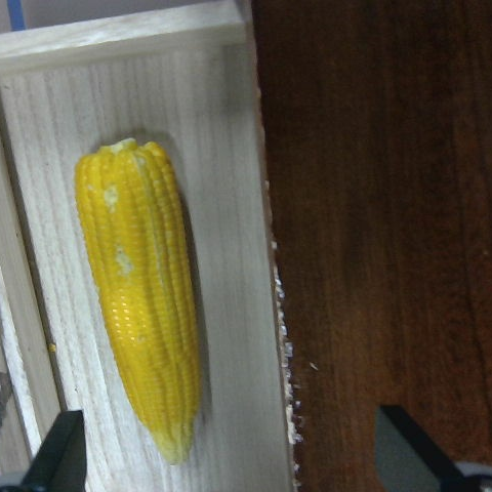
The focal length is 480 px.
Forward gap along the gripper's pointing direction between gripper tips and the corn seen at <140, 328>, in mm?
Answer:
About 76mm.
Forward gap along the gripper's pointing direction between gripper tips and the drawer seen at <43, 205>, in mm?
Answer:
About 112mm.
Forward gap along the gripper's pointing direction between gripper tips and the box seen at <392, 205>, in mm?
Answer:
About 35mm.
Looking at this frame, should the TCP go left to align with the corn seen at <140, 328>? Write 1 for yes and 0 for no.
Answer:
1
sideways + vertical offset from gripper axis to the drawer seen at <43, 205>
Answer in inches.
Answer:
The gripper should go 3.7in to the left and 2.7in up.
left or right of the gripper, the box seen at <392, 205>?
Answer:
Right, as far as I can tell.
